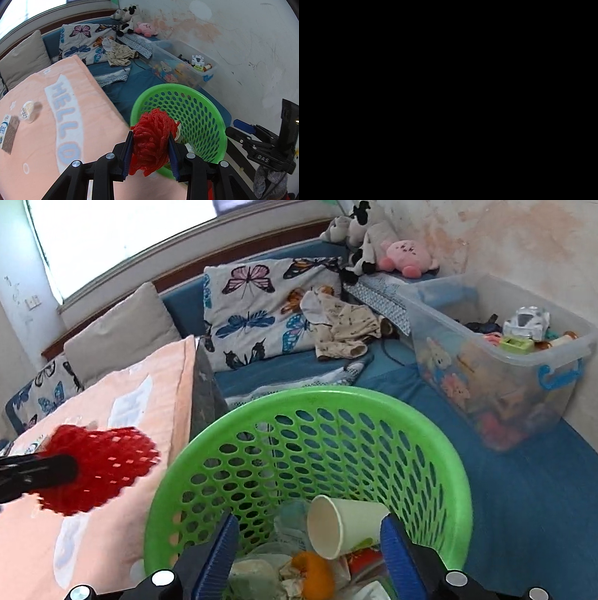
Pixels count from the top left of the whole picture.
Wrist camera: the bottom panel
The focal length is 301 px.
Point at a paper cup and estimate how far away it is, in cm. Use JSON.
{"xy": [341, 524], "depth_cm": 29.7}
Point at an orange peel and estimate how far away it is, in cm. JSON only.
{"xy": [316, 577], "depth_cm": 29.7}
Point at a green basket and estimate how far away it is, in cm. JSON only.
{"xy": [448, 469], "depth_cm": 20.9}
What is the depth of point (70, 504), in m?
0.152
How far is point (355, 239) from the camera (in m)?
1.039
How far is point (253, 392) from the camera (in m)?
0.960
